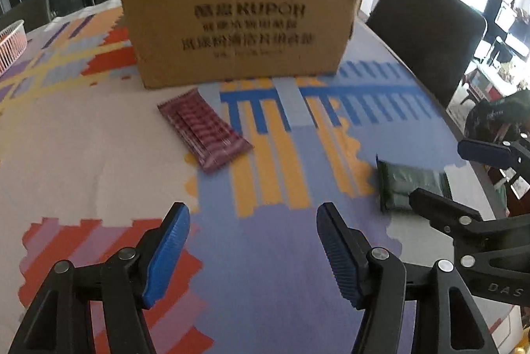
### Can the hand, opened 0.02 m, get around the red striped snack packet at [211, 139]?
No.

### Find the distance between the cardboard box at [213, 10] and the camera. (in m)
0.189 m.

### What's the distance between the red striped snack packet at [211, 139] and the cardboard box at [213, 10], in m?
0.116 m.

